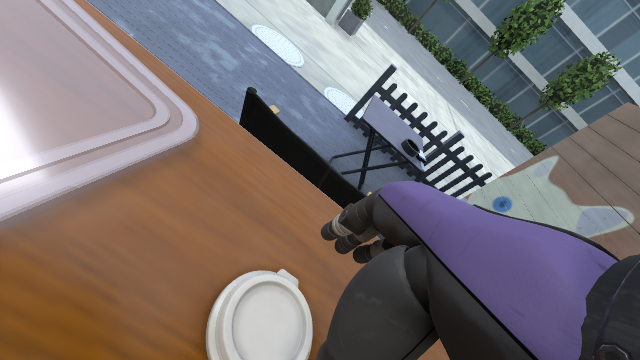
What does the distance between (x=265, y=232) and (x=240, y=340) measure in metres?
0.10

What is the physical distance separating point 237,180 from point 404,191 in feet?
0.70

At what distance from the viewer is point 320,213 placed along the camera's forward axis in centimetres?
32.8

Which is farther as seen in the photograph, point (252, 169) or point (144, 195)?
point (252, 169)

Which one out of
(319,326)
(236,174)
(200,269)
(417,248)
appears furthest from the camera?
(236,174)

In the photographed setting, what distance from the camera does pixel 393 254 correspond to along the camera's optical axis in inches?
3.21

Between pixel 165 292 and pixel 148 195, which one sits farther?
pixel 148 195

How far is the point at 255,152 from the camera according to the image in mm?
323

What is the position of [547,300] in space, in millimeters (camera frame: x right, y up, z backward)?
(41, -22, -46)

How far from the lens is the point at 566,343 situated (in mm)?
41

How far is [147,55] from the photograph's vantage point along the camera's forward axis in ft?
1.02

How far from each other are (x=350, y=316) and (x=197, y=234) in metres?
0.18

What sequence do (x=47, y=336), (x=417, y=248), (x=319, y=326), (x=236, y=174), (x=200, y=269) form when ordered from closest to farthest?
(x=417, y=248) → (x=47, y=336) → (x=200, y=269) → (x=319, y=326) → (x=236, y=174)

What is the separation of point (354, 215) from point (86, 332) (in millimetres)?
173

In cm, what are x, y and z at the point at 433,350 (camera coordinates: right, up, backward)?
(13.6, -20.5, -30.4)

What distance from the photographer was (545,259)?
51 millimetres

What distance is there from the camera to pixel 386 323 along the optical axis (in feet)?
0.24

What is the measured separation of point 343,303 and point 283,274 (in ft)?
0.55

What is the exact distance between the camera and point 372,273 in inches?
3.19

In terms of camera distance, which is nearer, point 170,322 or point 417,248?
point 417,248

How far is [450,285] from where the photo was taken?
0.197 ft

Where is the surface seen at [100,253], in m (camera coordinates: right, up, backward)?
(-0.151, -0.051, -0.174)

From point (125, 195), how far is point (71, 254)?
0.176 ft
